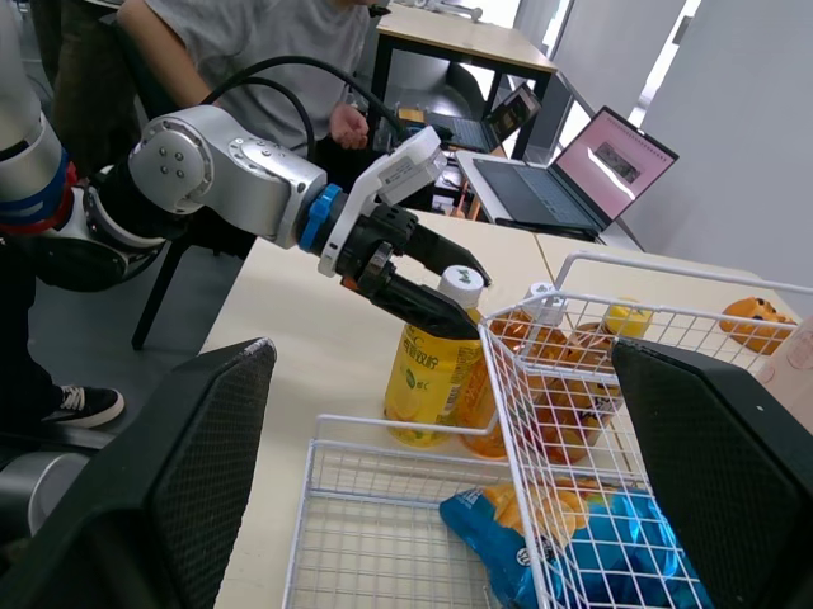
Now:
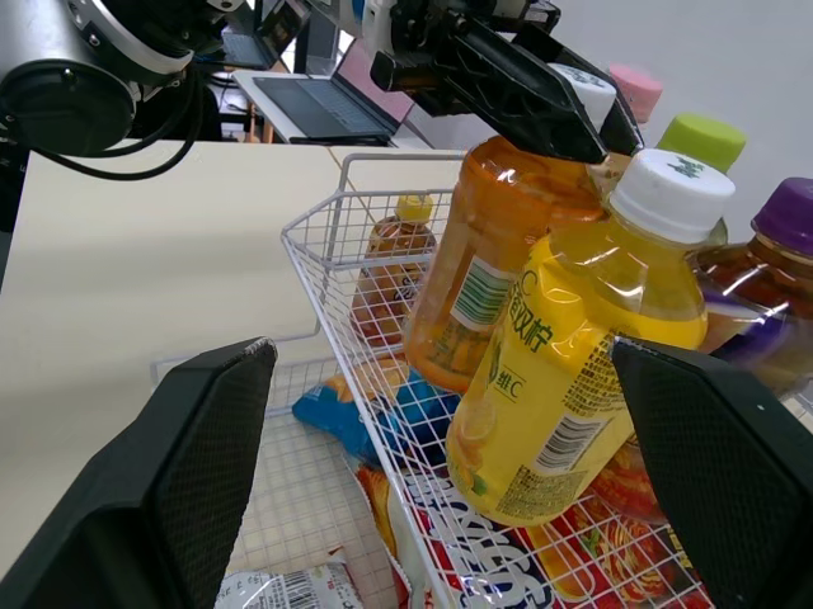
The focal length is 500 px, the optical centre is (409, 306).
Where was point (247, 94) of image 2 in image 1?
[463, 172]
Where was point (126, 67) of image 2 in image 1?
moved
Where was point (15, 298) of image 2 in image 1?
[228, 322]
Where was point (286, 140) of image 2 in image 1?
[492, 219]
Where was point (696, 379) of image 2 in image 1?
on the gripper
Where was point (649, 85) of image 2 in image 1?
out of view
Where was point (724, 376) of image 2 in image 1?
on the gripper
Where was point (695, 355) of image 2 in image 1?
on the gripper
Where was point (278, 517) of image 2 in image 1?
out of view
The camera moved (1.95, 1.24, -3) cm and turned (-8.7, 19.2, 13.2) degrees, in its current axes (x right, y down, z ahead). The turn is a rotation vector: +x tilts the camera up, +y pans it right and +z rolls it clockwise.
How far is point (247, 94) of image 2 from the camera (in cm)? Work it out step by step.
In image 1: (463, 172)
Lens distortion: small
Without the rotation = (463, 172) rotated by (8.7, -19.2, -13.2) degrees = (248, 91)
Disparity in y = 91 - 94 = -3 px, too small to triangulate
Estimated depth ~ 117.2 cm
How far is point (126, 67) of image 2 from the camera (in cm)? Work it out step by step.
In image 1: it moved, so can't triangulate
Estimated depth ~ 25.4 cm
